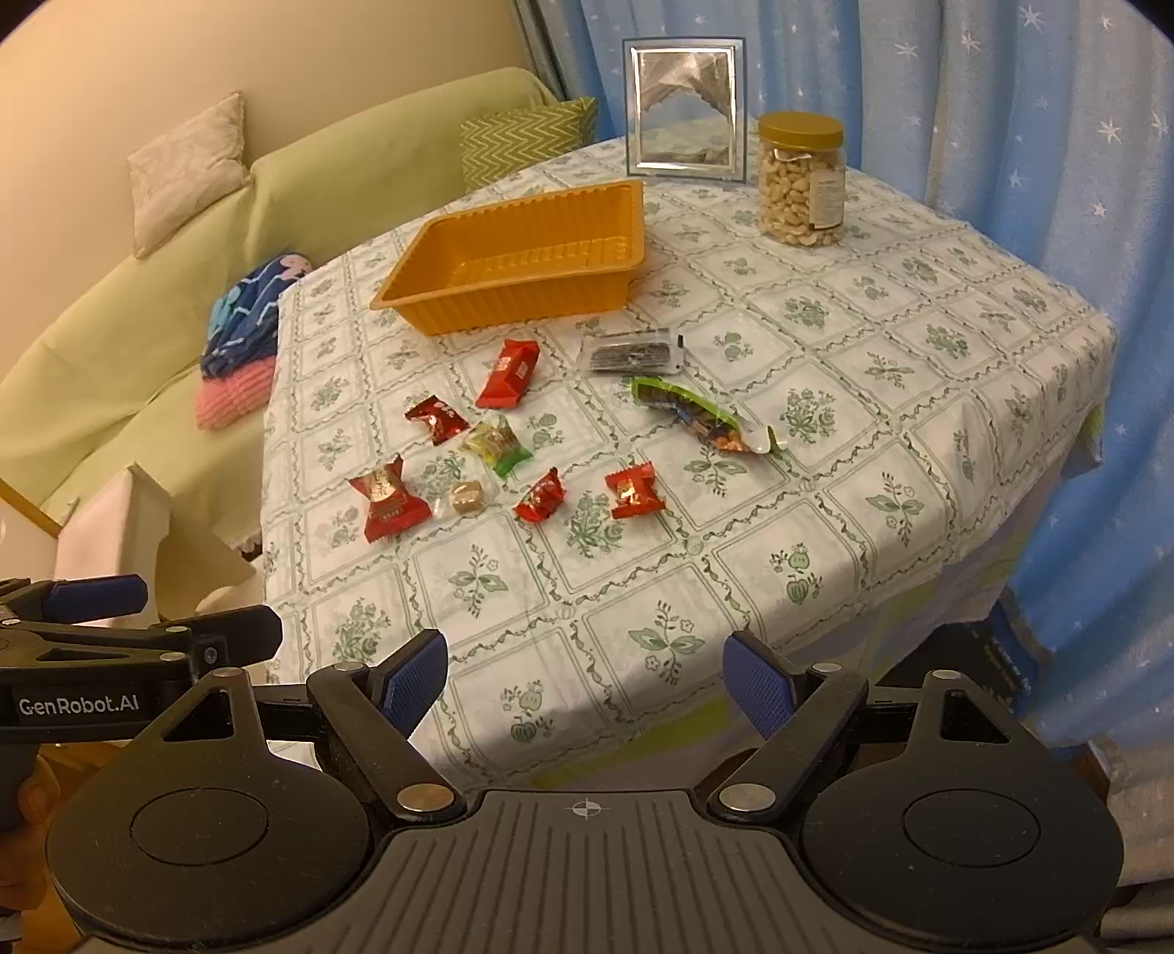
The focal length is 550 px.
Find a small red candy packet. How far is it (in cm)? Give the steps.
Location: (544, 498)
Endpoints: (522, 519), (560, 482)
Span in the image = √((560 − 522)² + (519 − 482)²) = 53 px
True span ≈ 3.5 cm
Depth = focal length × true span ÷ span in the image = 550 × 3.5 ÷ 53 = 36.3 cm
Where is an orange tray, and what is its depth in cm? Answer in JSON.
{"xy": [552, 253], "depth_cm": 60.1}
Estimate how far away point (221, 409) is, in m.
1.11
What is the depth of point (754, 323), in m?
0.45
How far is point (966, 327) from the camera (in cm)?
40.0
